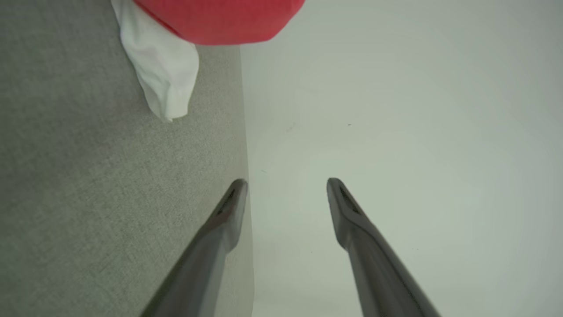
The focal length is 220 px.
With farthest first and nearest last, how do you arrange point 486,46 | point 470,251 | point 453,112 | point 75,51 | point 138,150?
point 470,251
point 453,112
point 486,46
point 138,150
point 75,51

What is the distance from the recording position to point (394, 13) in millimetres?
466

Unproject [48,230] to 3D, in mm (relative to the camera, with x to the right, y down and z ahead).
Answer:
(-98, 26, 83)

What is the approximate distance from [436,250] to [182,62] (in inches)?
41.22

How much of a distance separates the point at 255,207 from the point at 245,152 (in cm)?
43.3

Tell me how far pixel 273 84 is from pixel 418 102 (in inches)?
15.18

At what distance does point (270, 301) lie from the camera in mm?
1117

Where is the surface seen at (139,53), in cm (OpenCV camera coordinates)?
(-8.1, -6.5, 11.7)

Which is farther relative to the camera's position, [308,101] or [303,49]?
[308,101]

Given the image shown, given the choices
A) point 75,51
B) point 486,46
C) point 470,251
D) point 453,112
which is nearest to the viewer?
point 75,51

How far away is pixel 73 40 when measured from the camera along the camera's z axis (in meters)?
0.088

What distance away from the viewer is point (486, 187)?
2.207 feet

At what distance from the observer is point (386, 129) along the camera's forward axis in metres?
0.605

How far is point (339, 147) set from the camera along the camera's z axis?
0.643m

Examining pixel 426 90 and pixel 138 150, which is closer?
pixel 138 150

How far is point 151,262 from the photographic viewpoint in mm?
149

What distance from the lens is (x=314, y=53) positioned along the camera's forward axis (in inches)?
20.40

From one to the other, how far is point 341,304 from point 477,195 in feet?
2.608

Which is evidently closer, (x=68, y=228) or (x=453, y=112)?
(x=68, y=228)

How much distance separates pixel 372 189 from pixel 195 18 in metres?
0.716

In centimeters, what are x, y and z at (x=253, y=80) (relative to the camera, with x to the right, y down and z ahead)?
(-7.8, -22.8, 55.9)

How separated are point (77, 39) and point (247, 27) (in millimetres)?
78

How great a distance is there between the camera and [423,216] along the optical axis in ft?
2.473
